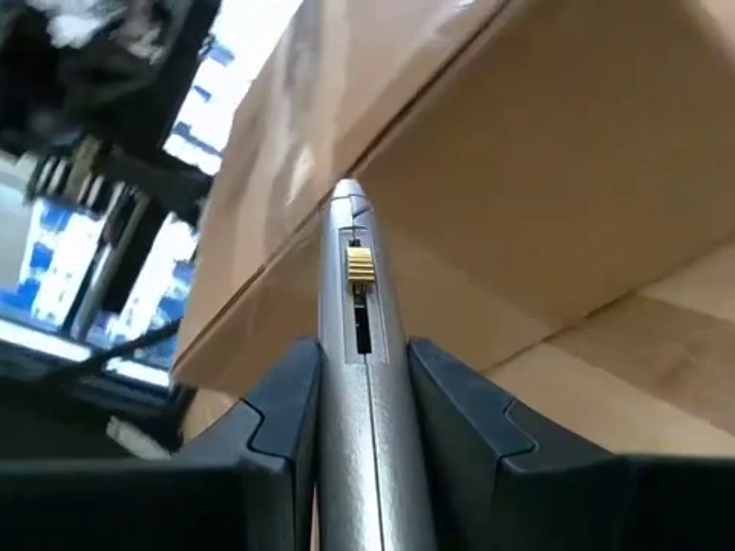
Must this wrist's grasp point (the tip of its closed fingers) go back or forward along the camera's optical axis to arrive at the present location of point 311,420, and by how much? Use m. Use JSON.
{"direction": "back", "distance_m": 0.032}

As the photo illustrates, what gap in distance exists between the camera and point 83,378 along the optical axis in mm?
714

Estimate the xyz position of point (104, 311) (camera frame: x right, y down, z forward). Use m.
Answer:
(-0.554, 0.076, 0.994)

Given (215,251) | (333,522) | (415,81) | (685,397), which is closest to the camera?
(333,522)

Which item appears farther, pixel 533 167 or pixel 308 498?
pixel 533 167

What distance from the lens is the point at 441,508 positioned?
84 millimetres

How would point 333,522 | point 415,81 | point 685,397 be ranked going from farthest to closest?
point 685,397, point 415,81, point 333,522

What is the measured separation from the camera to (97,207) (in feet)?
1.247

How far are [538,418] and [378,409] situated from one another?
27 mm

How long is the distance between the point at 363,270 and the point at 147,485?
0.083 meters

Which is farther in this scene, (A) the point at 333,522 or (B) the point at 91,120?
(B) the point at 91,120

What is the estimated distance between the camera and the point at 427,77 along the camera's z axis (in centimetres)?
17.1

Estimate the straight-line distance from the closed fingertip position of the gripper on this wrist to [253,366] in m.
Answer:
0.200

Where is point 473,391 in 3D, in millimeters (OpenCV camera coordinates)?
(16, 18, 79)

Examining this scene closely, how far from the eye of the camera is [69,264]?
9.638 feet

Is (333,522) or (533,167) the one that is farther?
(533,167)

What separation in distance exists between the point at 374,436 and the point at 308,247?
147 mm

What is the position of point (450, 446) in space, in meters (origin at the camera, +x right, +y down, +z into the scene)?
(0.013, 0.027, 0.079)

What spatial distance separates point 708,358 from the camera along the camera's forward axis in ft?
0.755

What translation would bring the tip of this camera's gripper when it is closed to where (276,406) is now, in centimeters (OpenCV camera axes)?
(-1.3, 0.1, -3.9)

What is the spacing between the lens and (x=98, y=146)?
0.360 meters

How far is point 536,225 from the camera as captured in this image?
8.70 inches

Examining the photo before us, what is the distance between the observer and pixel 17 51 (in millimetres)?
328

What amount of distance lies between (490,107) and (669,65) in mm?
56

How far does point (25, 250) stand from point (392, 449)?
3389 millimetres

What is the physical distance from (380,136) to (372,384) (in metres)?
0.118

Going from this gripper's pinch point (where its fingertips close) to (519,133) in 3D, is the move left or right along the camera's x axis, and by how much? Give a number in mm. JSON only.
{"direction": "right", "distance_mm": 55}
